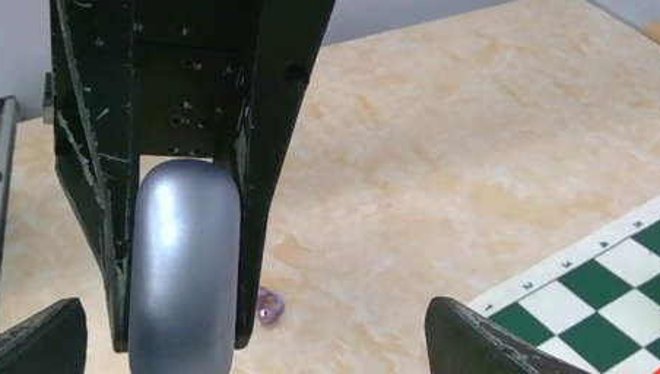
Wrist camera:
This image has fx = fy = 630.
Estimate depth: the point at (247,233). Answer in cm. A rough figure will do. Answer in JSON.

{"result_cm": 18}

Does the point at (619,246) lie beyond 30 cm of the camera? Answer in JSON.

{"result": true}

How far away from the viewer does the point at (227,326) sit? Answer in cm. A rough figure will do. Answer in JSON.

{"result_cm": 15}

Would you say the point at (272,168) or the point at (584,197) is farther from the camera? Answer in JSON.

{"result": "point at (584,197)"}

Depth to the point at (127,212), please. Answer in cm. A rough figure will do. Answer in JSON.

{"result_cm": 17}

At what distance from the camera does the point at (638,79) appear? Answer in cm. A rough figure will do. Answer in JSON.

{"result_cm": 67}

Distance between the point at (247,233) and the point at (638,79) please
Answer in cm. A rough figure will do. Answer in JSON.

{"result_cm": 61}

